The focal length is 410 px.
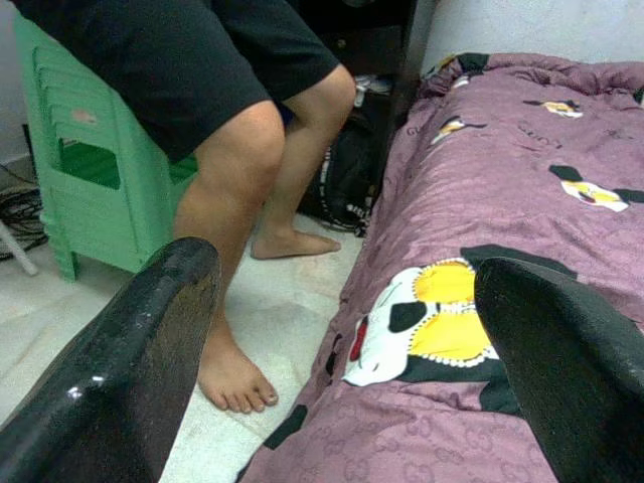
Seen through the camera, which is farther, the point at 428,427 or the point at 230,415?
the point at 230,415

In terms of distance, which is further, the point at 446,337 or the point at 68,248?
the point at 68,248

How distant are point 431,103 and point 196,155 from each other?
0.895 m

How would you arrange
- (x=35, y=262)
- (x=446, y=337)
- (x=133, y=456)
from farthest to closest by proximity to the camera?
(x=35, y=262) → (x=446, y=337) → (x=133, y=456)

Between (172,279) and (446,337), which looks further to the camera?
(446,337)

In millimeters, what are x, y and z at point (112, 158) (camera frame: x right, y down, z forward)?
(-397, -154, 768)

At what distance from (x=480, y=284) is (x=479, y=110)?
936 millimetres

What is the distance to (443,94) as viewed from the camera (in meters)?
1.272

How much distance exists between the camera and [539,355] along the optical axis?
0.077 m

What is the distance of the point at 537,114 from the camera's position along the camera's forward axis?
935mm

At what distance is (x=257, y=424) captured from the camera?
72.3 cm

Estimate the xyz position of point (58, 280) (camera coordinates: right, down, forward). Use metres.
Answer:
(-0.616, 0.091, 0.953)

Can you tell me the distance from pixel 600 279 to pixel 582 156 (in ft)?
1.457

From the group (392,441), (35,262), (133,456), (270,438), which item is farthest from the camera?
(35,262)

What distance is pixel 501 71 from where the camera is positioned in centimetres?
120.2

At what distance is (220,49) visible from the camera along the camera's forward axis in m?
0.545

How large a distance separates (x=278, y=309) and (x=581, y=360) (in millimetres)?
897

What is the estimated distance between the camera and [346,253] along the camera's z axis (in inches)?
45.08

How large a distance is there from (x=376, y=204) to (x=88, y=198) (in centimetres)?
73.6

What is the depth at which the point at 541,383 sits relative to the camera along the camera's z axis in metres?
0.077

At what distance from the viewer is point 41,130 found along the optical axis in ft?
2.543

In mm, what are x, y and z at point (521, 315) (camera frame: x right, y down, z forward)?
(40, 15, 83)

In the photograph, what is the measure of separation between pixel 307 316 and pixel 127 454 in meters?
0.879
